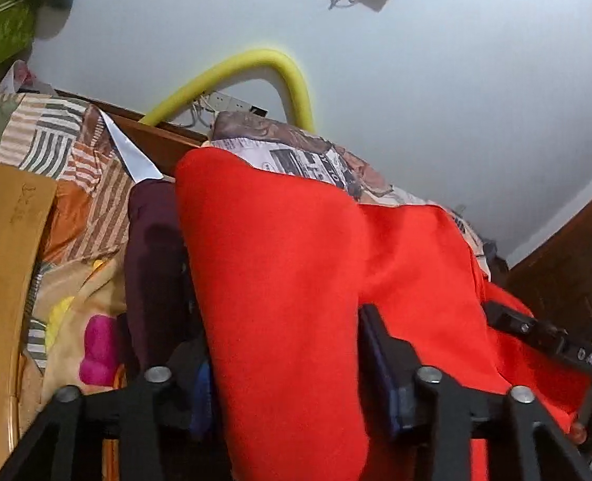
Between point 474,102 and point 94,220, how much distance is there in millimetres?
1405

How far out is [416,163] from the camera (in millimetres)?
1402

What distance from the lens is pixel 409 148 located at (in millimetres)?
1335

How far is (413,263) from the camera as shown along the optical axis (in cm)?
16.3

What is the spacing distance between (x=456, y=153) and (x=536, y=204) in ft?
2.748

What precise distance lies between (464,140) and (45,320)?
1.583 metres

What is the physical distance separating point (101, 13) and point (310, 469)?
1.320 metres

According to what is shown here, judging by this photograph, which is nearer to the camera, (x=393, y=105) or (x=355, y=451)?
(x=355, y=451)

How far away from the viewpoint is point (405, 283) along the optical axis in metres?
0.151

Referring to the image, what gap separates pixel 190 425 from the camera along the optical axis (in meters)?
0.067

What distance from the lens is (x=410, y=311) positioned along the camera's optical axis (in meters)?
0.141

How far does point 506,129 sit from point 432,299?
1523mm

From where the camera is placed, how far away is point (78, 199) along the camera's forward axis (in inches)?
20.09

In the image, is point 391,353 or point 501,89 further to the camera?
point 501,89

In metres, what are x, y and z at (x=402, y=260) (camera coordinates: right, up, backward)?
(0.055, -0.011, -0.159)

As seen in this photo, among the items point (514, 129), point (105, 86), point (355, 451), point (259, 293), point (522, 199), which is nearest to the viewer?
point (355, 451)

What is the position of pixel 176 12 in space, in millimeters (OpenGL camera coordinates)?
(-407, 770, -839)

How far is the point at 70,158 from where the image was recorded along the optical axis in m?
0.512

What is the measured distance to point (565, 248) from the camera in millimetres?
1596

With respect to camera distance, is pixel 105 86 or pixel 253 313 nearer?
pixel 253 313

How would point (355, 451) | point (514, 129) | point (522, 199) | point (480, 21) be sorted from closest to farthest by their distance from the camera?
point (355, 451), point (480, 21), point (514, 129), point (522, 199)

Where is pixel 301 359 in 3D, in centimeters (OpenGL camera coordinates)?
(0.2, -3.3, -8.4)

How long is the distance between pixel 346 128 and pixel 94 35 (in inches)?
42.66
